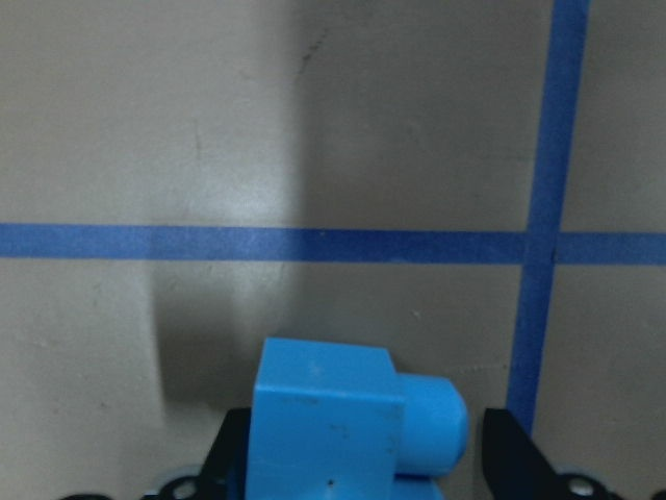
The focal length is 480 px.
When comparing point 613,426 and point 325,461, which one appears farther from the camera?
point 613,426

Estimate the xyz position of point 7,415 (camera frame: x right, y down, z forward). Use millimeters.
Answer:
(-102, 51, 150)

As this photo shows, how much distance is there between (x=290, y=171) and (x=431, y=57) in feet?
0.16

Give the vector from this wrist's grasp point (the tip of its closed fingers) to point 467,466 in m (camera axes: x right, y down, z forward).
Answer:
(0.032, 0.014, 0.001)

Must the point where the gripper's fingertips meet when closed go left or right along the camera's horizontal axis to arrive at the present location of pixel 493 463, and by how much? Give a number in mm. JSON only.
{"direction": "right", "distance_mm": 33}

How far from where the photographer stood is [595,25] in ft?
0.43

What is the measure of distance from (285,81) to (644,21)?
3.90 inches

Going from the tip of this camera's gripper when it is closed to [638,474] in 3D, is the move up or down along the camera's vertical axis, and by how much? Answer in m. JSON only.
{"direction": "down", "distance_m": 0.019}

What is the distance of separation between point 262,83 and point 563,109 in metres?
0.08

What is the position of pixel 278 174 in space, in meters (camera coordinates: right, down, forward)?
(-0.016, -0.022, 0.136)

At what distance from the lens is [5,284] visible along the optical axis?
5.52 inches

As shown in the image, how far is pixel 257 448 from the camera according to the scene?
119 millimetres

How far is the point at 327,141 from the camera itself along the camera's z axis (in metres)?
0.13

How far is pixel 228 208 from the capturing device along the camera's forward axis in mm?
138

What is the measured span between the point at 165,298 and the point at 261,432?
51 millimetres

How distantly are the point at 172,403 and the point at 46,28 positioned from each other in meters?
0.11

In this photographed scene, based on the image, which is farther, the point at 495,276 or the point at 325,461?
the point at 495,276

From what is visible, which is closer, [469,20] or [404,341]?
[469,20]

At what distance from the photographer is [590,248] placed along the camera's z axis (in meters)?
0.14

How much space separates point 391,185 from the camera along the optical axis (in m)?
0.14

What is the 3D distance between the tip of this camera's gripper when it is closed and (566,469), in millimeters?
68

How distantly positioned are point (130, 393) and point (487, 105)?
136 millimetres

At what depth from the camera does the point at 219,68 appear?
12.9cm

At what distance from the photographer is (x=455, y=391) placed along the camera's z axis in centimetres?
14.0

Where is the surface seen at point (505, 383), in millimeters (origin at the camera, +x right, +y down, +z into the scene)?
(54, 42, 154)
